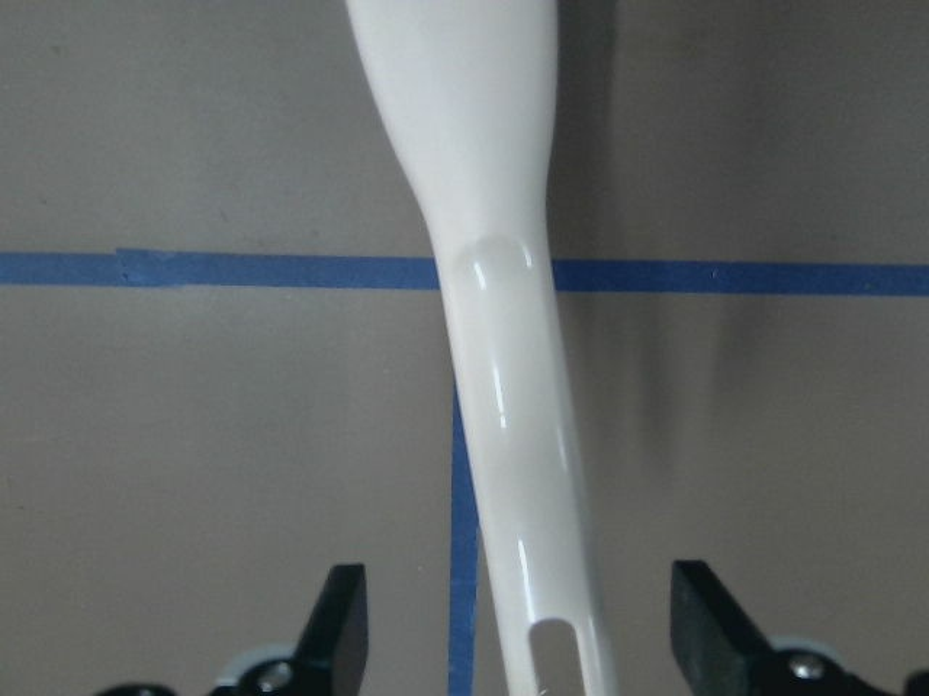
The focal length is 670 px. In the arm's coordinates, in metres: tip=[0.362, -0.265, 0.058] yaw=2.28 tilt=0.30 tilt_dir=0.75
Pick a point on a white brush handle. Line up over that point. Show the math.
White brush handle: at (459, 71)
Spot straight below the gripper: (518, 595)
Gap right in the picture ≈ -0.012 m
Gap up in the picture ≈ 0.116 m
Picture right, in the arm's axes = (cos(yaw), sin(yaw)) = (cos(2.28), sin(2.28)) = (-0.651, 0.759)
Picture up, in the arm's axes = (-sin(yaw), cos(yaw)) = (-0.759, -0.651)
Move = gap right × picture right + gap up × picture up = -0.012 × (-0.651, 0.759) + 0.116 × (-0.759, -0.651) = (-0.080, -0.085) m
Goal = tip + move = (0.362, -0.265) + (-0.080, -0.085) = (0.282, -0.350) m
Distance to move = √((-0.080)² + (-0.085)²) = 0.117 m
Lined up to begin with (within 0.02 m)? 0.117 ≥ 0.02, so no
